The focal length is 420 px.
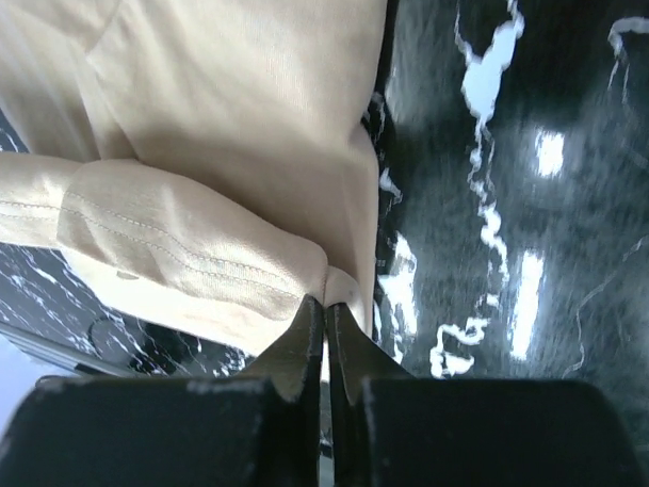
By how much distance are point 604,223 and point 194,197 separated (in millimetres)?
144

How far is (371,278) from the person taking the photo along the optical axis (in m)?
0.190

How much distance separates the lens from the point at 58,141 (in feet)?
0.707

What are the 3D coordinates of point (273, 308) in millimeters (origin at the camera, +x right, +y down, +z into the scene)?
(-19, 25, 159)

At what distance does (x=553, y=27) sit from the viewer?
0.105 m

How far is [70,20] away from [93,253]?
8.8cm

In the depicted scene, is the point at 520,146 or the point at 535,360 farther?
the point at 535,360

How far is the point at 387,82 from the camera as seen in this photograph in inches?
5.27

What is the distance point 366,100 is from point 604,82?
0.219 feet

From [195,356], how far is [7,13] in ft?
0.975

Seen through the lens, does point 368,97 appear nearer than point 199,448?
No

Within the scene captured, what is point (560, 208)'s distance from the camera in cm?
13.9

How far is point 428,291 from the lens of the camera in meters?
0.194

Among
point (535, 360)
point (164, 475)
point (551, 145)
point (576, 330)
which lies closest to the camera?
point (164, 475)

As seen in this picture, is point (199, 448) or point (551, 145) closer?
point (199, 448)

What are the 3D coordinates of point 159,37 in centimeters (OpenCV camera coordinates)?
(-5.7, -7.2, 14.5)

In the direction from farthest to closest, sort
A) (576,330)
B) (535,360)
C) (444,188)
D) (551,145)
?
(535,360) → (576,330) → (444,188) → (551,145)

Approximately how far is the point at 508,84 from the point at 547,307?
9.7cm

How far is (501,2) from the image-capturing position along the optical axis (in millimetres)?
106

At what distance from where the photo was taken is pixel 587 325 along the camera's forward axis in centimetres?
16.8

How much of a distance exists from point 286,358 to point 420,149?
0.301 ft

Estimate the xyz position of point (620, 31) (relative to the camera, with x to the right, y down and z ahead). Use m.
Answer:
(0.073, -0.052, 0.100)

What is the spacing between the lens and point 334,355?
0.091 m
